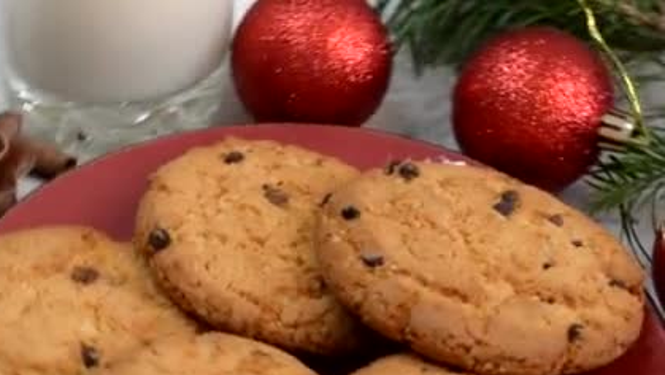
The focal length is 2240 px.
**Across, is the red christmas ball at (534, 105) bigger than 0.8 in?**
Yes.

**What is the real-world size of the chocolate chip cookie at (481, 270) at its longest?**
Approx. 3.0 in.

**How far back from the lens is the red christmas ball at (534, 105)?**
Approx. 22.5 in.

